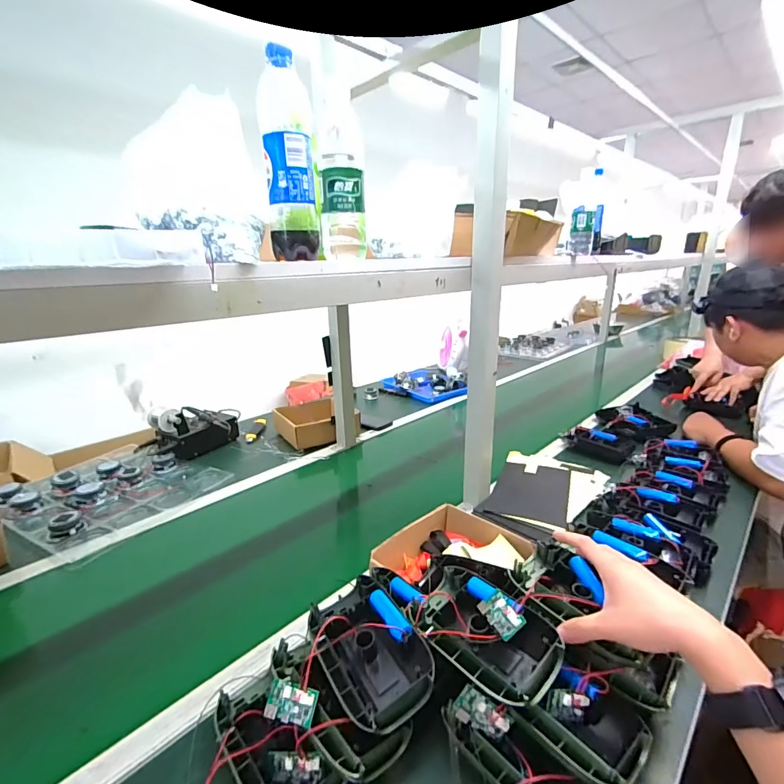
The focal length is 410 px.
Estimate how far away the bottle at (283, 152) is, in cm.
50.9
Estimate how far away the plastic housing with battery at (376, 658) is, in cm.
45.2
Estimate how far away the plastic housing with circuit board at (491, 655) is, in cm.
45.2
